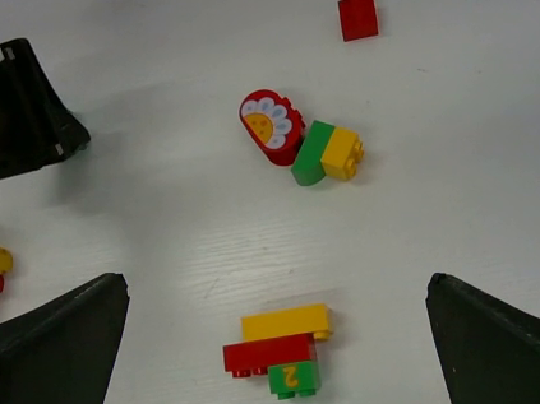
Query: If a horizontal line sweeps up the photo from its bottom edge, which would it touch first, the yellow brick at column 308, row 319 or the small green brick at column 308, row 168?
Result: the yellow brick
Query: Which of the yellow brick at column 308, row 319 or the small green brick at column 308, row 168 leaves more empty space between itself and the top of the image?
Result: the yellow brick
